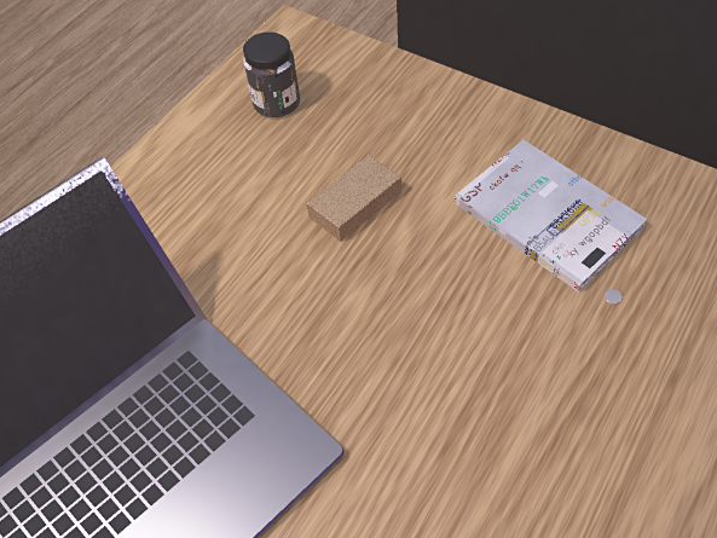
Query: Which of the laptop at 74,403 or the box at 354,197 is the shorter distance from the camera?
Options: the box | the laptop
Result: the laptop
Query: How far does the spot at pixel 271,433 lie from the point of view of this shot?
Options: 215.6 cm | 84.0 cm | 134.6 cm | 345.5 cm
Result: 84.0 cm
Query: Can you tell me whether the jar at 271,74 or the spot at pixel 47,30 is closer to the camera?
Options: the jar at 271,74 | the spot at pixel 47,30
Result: the jar at 271,74
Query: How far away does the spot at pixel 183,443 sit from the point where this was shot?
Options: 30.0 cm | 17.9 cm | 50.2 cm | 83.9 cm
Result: 83.9 cm
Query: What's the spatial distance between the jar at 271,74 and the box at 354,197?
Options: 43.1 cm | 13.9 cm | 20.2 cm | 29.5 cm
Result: 20.2 cm
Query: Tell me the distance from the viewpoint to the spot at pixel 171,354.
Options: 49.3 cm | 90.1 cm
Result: 90.1 cm
